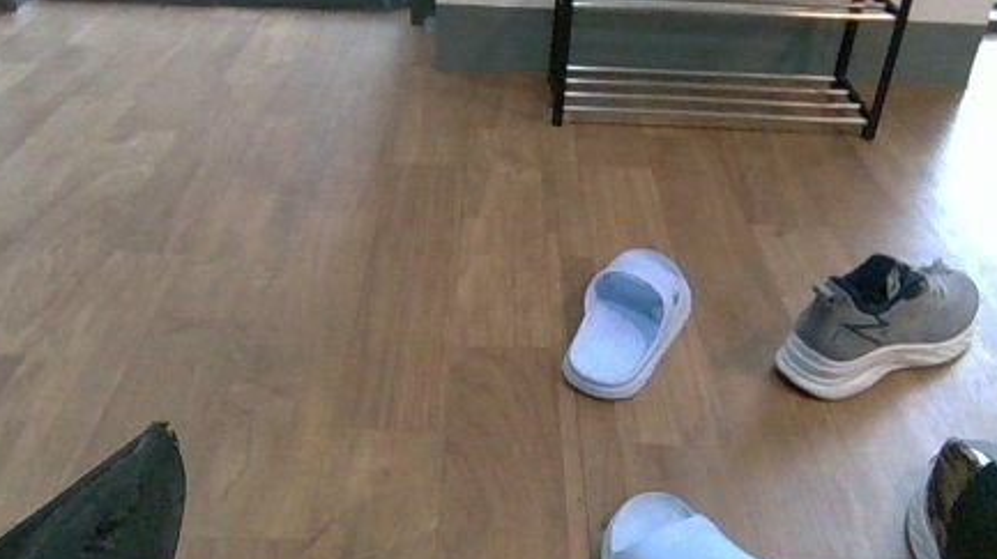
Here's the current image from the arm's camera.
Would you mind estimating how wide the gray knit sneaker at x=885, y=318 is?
I'd put it at 10.1cm.
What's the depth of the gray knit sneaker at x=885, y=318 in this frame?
Its depth is about 86.6cm.
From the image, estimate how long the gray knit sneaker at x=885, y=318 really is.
I'd put the gray knit sneaker at x=885, y=318 at 21.8cm.
